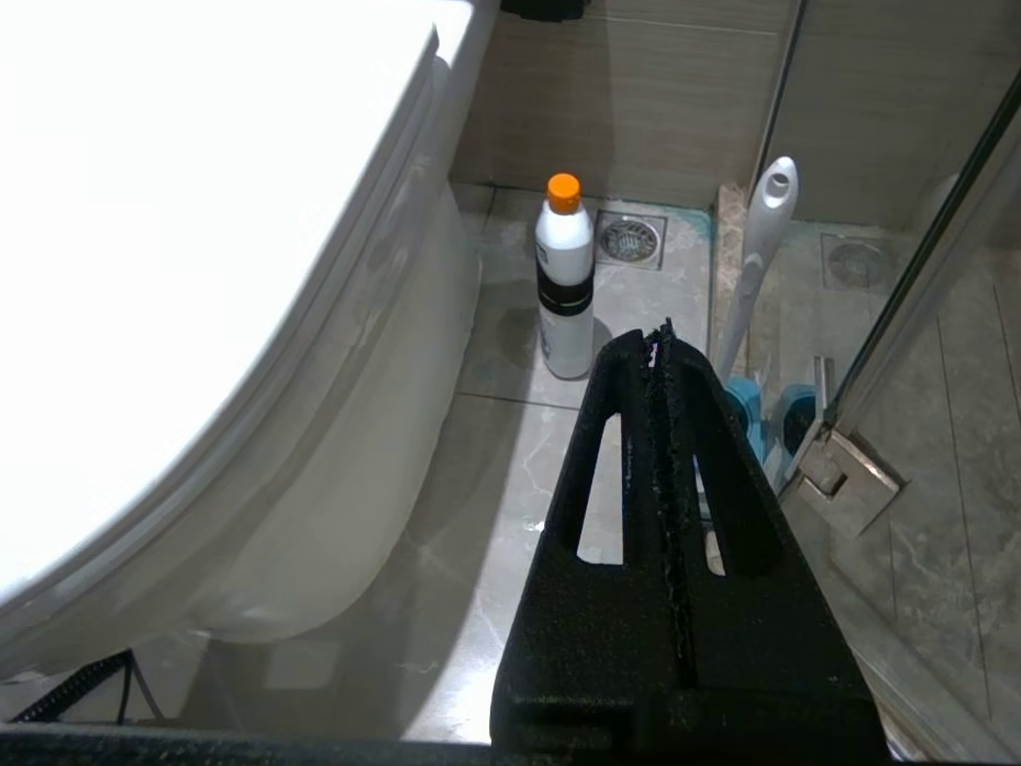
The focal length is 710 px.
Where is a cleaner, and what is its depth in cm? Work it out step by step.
Location: (566, 280)
Opposite edges: (537, 278), (594, 276)
Size in pixels = sqrt((594 - 537)**2 + (278 - 276)**2) = 57 px
Actual size ~ 6.1 cm
Depth = focal length * actual size / size in pixels = 710 * 6.1 / 57 = 76.0 cm
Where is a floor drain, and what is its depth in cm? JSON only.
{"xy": [631, 237], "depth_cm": 103.1}
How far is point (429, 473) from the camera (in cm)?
82.9
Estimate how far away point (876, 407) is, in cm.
42.1
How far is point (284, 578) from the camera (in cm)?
65.3
